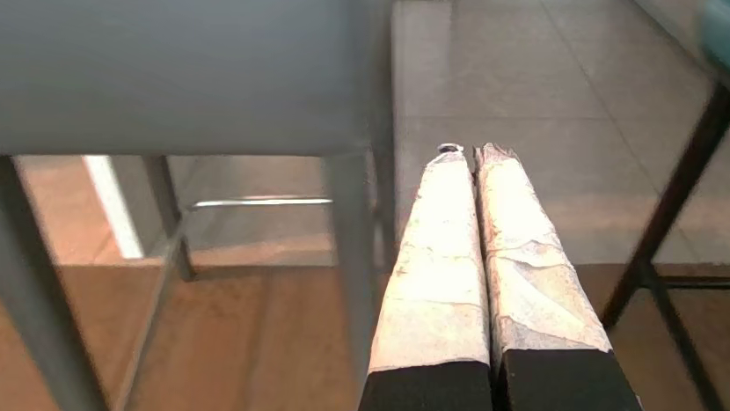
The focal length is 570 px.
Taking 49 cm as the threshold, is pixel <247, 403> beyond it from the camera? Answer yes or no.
Yes.

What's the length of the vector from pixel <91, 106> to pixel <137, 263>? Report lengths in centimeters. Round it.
78 cm.

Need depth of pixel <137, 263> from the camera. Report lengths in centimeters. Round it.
119 cm.

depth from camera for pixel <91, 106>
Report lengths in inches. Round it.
18 in.

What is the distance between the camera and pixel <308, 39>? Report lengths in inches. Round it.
17 in.

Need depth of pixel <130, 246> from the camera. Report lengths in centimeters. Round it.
118 cm.

